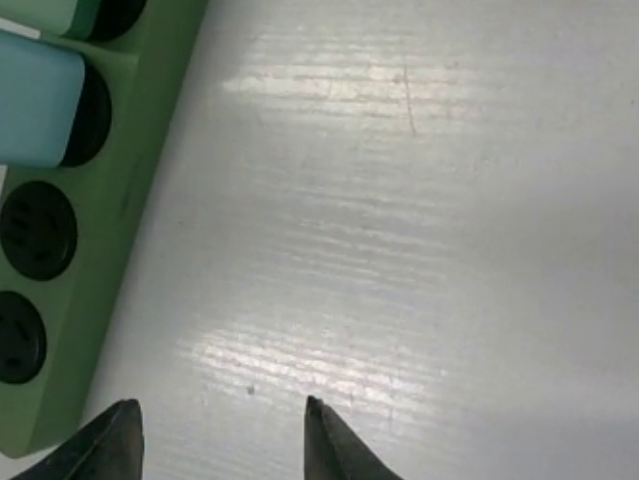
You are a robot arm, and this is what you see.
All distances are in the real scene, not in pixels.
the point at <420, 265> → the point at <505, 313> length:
3.1 cm.
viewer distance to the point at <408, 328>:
25.2 cm.
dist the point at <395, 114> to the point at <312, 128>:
2.9 cm.
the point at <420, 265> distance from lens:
25.0 cm.
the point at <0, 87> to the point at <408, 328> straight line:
15.0 cm.
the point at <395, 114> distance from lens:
25.2 cm.
